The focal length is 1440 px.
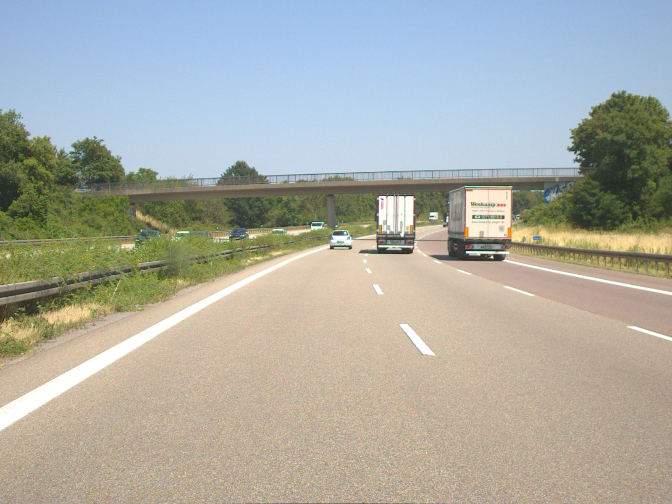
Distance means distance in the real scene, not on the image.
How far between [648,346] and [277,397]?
8.22 m

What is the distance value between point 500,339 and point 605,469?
1166cm

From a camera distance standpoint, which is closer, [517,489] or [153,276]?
[517,489]

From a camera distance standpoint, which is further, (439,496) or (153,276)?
(153,276)

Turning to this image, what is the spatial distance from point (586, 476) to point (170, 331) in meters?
13.4

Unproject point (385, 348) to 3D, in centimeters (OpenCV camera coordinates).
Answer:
(66, 127, 1920)

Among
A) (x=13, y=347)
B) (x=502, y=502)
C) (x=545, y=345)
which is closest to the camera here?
(x=502, y=502)

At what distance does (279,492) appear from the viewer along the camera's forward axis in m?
8.47

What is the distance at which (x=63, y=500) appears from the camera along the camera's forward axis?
8238mm

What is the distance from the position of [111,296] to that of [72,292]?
86cm

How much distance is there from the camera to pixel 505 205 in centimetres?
7644

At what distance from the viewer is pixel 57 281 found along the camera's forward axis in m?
24.9

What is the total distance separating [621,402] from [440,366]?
12.0ft

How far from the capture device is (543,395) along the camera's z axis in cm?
1395

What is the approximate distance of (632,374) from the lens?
53.2ft

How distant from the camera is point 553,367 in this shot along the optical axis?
55.6ft

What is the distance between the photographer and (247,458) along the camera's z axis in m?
9.90

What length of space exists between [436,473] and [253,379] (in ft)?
19.6

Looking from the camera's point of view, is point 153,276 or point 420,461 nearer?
point 420,461

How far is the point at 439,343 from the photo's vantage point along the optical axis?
66.9 ft

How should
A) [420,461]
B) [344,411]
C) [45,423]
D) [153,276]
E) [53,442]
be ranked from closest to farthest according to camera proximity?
[420,461]
[53,442]
[45,423]
[344,411]
[153,276]

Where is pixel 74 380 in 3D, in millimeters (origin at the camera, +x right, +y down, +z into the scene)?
(-2681, 1309, 14708)

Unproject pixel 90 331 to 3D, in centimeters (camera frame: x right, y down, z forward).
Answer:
(-381, 123, 2236)
